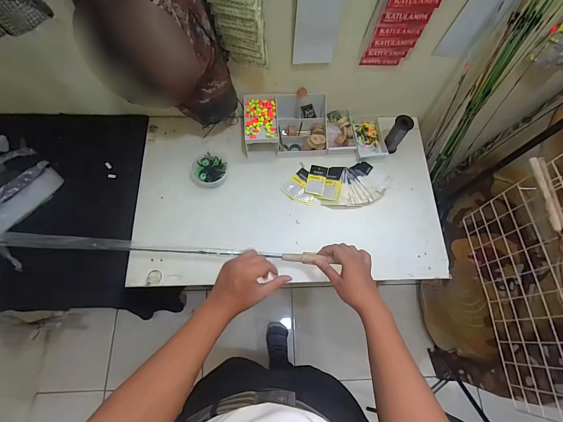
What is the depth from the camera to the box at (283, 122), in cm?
83.9
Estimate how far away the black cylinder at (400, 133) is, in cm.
82.9
